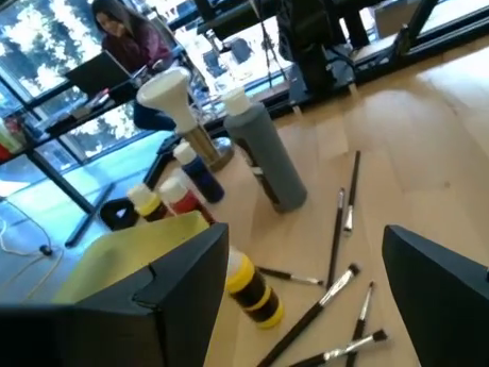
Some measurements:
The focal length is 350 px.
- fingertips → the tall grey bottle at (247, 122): 27.2 cm.
